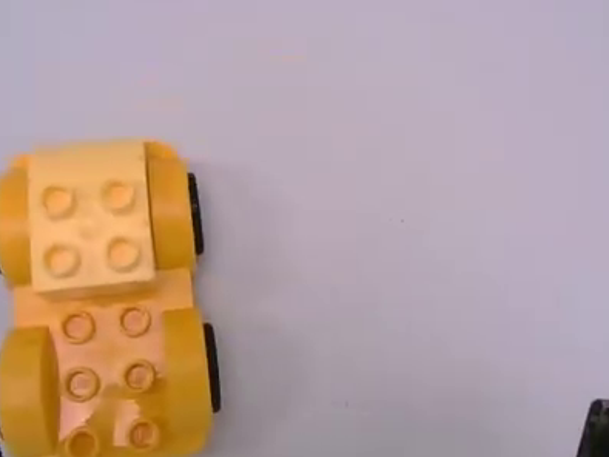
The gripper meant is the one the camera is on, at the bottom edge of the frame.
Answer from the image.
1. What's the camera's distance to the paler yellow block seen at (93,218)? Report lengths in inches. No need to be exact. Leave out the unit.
6
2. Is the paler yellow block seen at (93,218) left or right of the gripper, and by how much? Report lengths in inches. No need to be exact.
2 left
